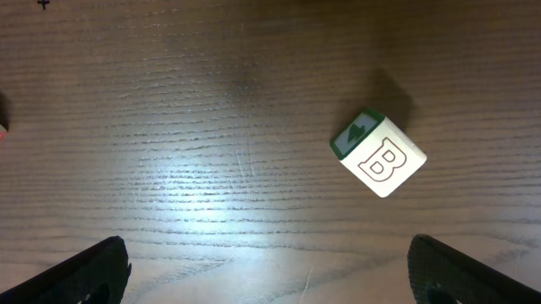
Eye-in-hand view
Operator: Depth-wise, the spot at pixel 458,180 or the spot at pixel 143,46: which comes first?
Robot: The spot at pixel 143,46.
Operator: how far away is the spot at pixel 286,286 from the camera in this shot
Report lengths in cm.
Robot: 20.0 cm.
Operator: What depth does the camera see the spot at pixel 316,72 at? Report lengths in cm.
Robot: 15.5 cm.
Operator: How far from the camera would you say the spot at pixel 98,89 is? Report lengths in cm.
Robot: 15.6 cm.
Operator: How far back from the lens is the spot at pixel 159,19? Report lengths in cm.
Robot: 14.5 cm.
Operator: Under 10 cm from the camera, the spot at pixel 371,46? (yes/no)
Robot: No.
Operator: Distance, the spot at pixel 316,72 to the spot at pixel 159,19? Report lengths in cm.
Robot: 8.5 cm.
